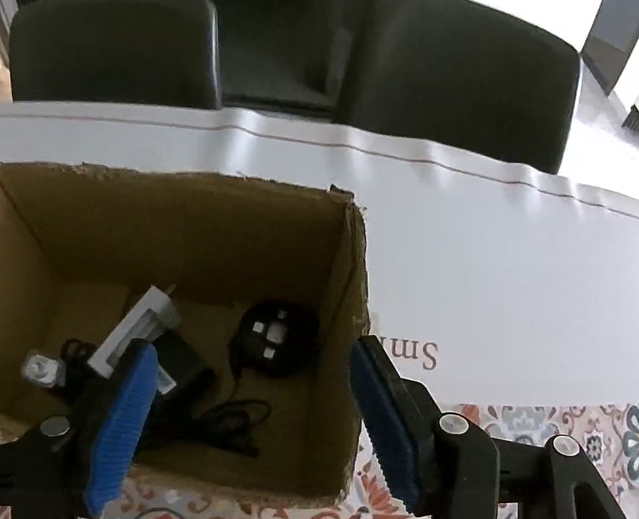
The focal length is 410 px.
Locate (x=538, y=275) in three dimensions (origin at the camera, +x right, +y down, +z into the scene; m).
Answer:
(0.231, 0.019, 0.384)

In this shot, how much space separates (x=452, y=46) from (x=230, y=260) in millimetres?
495

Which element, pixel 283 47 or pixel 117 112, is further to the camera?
pixel 283 47

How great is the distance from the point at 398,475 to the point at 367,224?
32.9 centimetres

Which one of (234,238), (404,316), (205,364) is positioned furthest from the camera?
(404,316)

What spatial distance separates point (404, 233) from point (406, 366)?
13.1 cm

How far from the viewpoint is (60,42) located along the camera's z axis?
433mm

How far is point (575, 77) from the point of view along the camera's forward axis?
1.677ft

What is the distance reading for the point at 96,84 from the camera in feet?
1.537

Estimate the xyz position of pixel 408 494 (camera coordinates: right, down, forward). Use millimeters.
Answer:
(18, 44, 67)

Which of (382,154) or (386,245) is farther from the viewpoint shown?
(382,154)

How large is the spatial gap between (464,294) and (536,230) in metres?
0.139

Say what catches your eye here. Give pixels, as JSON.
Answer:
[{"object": "round black cable hub", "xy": [277, 337]}, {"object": "open cardboard box", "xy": [351, 289]}, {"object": "white adapter", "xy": [140, 329]}]

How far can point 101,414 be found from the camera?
0.072m

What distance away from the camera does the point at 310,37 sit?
55.89 inches

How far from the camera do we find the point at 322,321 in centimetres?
28.5

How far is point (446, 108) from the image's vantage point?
1.924 feet

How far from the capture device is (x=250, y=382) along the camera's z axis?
28.9 centimetres
